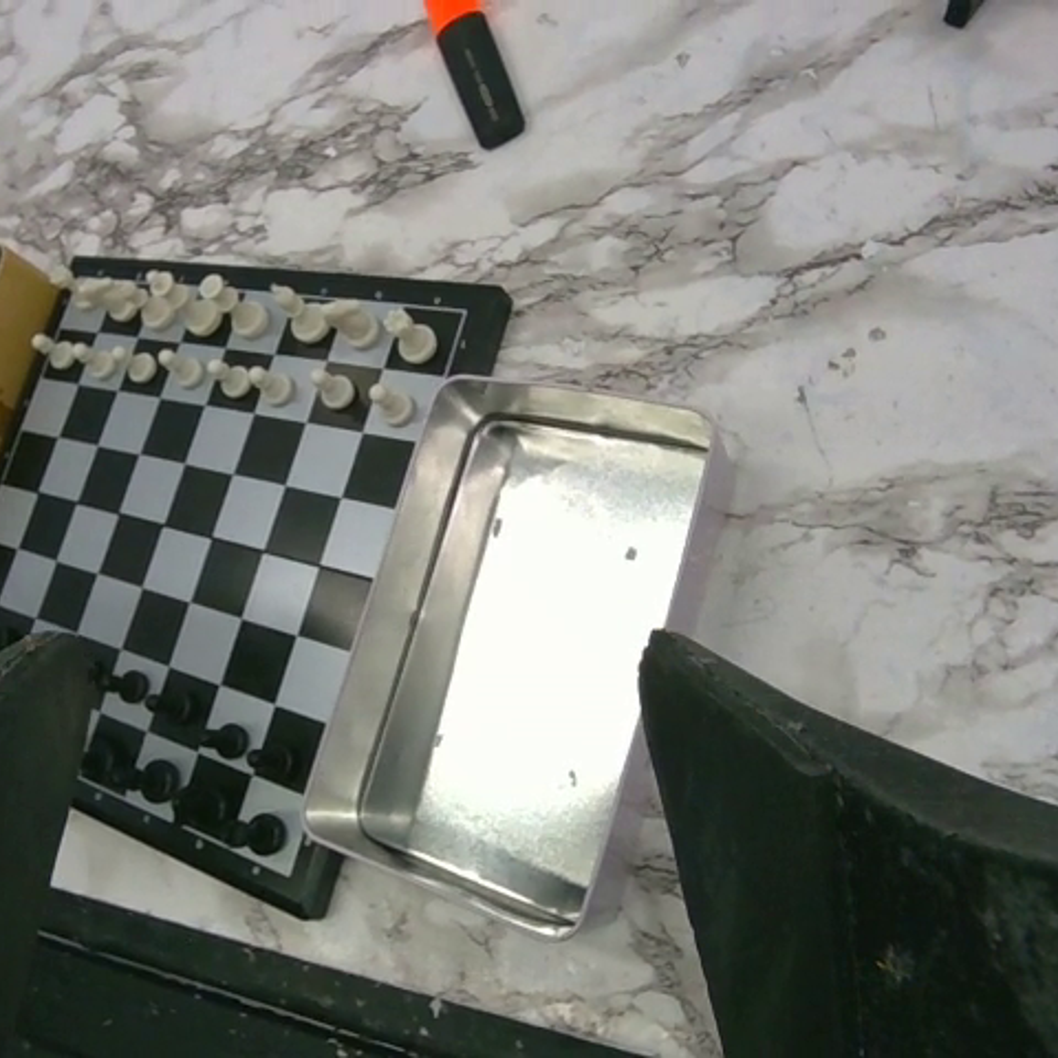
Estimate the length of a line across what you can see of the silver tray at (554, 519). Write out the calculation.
True size ≈ 20.3 cm
Edge pixels: (442, 891), (601, 395)
Size in pixels = sqrt((601 - 442)^2 + (891 - 395)^2) = 521 px
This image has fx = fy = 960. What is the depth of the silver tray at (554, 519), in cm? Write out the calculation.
Distance from the camera = focal length * true size / size in pixels = 960 * 20.3 / 521 = 37.4 cm
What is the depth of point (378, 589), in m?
0.40
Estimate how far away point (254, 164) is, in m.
0.54
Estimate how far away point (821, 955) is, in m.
0.09
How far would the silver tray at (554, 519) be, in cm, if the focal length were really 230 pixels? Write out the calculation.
Distance from the camera = focal length * true size / size in pixels = 230 * 20.3 / 521 = 9.0 cm
